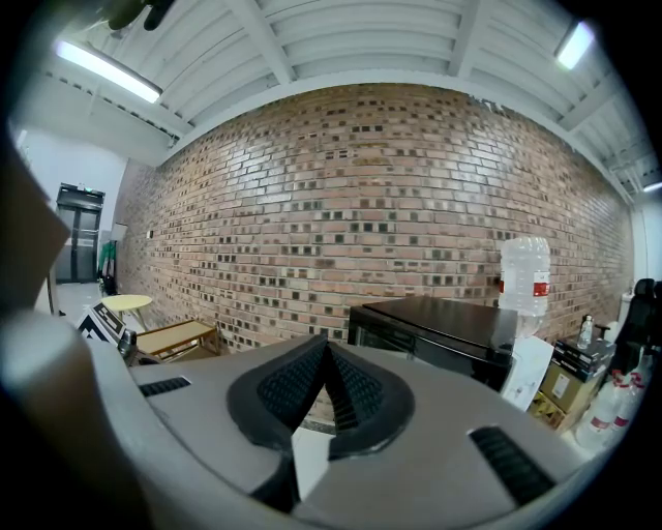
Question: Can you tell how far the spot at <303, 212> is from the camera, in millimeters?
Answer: 825 mm

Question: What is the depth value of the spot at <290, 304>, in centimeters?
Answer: 82.7 cm

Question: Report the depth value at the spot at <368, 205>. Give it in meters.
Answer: 0.746 m

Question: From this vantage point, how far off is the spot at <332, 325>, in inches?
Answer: 30.3 in

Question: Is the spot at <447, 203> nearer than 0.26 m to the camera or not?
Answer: no

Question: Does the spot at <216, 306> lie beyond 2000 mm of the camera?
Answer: no

